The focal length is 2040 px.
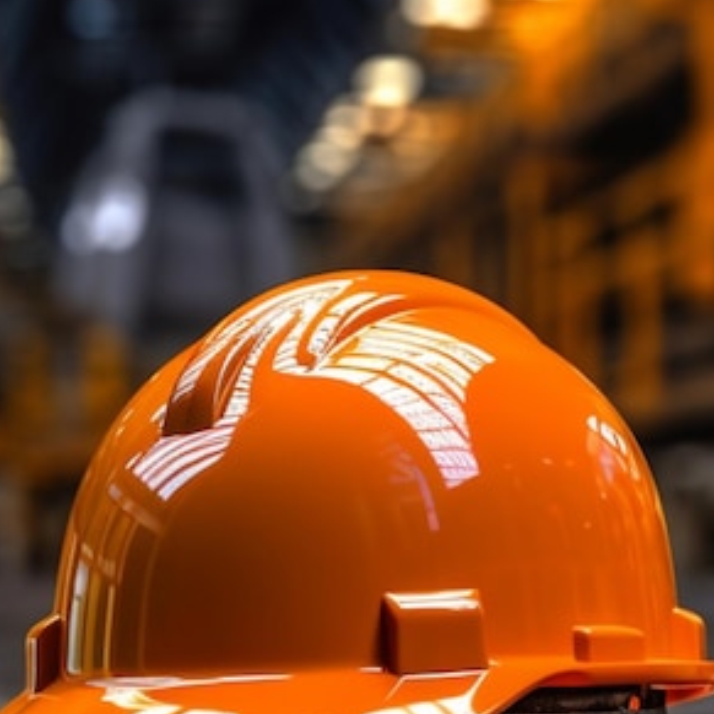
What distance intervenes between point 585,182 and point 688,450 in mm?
2750

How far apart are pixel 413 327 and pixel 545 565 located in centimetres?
25

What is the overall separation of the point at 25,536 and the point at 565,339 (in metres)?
7.72

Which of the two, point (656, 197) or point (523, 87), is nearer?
point (656, 197)

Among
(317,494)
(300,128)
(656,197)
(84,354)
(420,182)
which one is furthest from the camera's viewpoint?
(300,128)

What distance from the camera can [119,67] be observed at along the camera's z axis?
3062cm

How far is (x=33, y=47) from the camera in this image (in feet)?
91.9

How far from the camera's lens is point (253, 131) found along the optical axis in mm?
18066

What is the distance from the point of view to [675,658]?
1.98 metres

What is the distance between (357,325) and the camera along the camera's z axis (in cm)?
189

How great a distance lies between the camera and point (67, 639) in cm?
196

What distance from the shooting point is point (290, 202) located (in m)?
29.9

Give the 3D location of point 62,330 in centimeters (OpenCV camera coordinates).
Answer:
(-227, -21, 1561)

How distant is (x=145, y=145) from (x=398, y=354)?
15903 mm

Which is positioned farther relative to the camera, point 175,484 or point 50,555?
point 50,555

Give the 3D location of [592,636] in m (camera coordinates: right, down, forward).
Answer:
(0.21, 0.25, 1.80)

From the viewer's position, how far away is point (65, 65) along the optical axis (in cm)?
3005

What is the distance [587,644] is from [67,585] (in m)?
0.52

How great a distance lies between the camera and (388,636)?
1.75 metres

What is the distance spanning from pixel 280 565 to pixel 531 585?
224mm

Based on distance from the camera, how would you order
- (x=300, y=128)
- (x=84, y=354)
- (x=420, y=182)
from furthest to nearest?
(x=300, y=128), (x=420, y=182), (x=84, y=354)

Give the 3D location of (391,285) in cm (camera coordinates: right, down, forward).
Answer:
(3, -7, 196)

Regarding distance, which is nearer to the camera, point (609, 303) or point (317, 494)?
point (317, 494)
